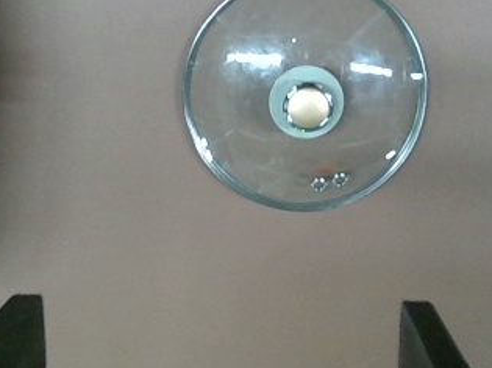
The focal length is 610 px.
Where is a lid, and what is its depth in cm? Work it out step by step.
Pixel: (306, 75)
Endpoints: (185, 91), (427, 91)
Span in pixels = 427 − 185 = 242 px
Actual span ≈ 24.0 cm
Distance from the camera = focal length × actual span ÷ span in pixels = 610 × 24.0 ÷ 242 = 60.5 cm
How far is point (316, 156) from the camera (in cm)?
61.4
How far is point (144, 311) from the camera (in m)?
0.651
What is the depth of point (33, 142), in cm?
61.8
